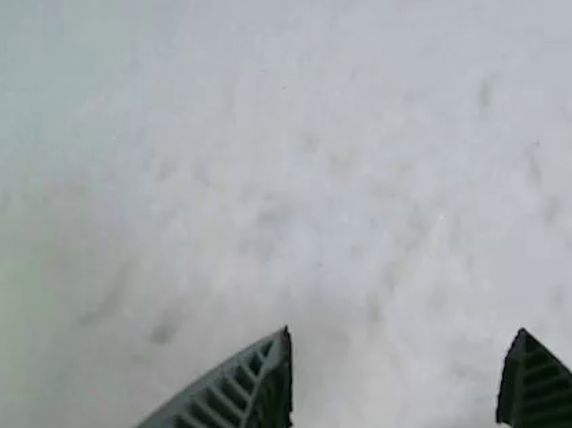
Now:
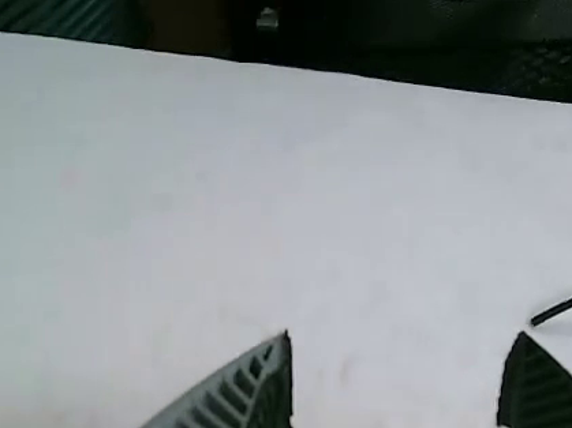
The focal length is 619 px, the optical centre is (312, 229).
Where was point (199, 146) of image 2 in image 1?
out of view
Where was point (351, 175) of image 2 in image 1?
out of view
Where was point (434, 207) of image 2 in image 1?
out of view
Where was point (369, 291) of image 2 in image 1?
out of view
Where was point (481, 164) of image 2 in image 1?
out of view
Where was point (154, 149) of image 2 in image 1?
out of view
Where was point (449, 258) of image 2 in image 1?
out of view
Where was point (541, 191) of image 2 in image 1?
out of view
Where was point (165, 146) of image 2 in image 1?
out of view
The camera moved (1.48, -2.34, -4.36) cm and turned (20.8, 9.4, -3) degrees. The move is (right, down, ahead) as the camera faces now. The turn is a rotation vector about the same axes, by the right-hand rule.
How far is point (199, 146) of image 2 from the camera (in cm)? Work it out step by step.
Match in image 1: out of view, so can't triangulate
Depth ≈ 33.0 cm
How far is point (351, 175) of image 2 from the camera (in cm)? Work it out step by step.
Match in image 1: out of view, so can't triangulate
Depth ≈ 32.0 cm
